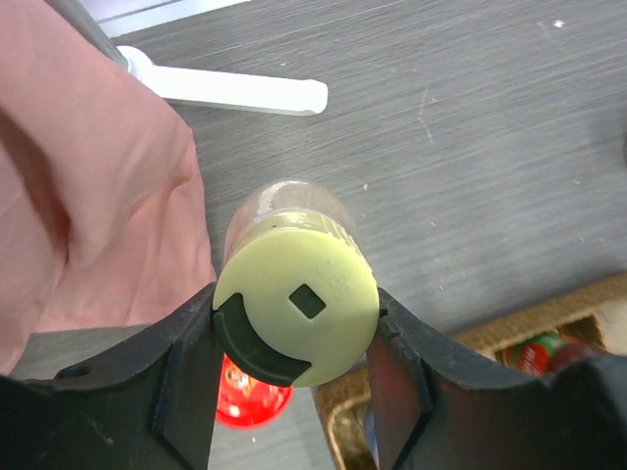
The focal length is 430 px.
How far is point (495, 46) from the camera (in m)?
0.423
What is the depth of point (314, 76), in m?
0.416
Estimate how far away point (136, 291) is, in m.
0.400
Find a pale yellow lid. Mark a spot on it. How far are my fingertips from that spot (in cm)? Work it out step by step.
Where the fingertips would meet: at (293, 288), depth ≈ 14.9 cm
Pale yellow lid: at (299, 274), depth ≈ 11.6 cm
Forward = object depth - fingertip depth = 11.6 - 14.9 = -3.3 cm
Right of the fingertips ≈ 0.2 cm
Down from the fingertips ≈ -0.8 cm
Total distance = sqrt(forward^2 + right^2 + down^2) = sqrt((-3.3)^2 + 0.2^2 + (-0.8)^2) = 3.4 cm
